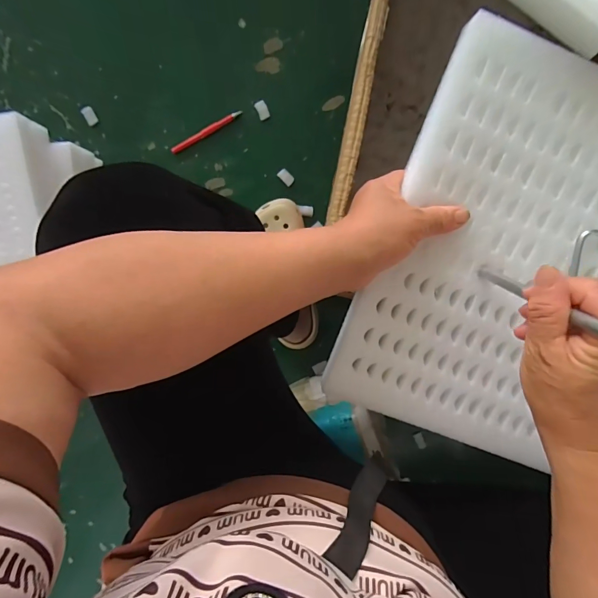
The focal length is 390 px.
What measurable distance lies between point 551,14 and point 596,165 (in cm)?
12.6

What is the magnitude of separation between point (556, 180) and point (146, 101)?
64.3 cm

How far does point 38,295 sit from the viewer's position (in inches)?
7.25

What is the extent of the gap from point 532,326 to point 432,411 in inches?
5.85

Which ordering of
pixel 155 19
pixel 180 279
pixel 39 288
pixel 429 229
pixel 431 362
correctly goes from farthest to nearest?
pixel 155 19 → pixel 431 362 → pixel 429 229 → pixel 180 279 → pixel 39 288

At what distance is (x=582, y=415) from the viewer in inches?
9.49

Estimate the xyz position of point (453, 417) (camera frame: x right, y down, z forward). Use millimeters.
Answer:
(148, 113, 369)

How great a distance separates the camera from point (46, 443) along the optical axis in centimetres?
17.4

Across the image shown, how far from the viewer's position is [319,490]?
0.326 m

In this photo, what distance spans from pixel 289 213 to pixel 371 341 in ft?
1.134

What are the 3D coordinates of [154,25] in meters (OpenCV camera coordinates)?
(-0.242, -0.459, 0.658)

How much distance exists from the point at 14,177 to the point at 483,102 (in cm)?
59.9

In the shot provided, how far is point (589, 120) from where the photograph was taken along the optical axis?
324mm

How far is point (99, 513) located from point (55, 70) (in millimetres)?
831

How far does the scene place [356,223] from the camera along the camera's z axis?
29.0cm

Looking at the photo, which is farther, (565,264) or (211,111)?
(211,111)

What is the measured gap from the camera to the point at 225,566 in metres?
0.191

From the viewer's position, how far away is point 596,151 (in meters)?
0.327

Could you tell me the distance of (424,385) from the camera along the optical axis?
0.365 m

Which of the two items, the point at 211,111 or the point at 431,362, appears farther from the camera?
the point at 211,111

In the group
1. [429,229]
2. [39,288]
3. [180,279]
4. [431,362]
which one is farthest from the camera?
[431,362]

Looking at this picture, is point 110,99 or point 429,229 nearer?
point 429,229

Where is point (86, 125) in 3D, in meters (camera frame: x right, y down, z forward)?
(-0.371, -0.302, 0.686)
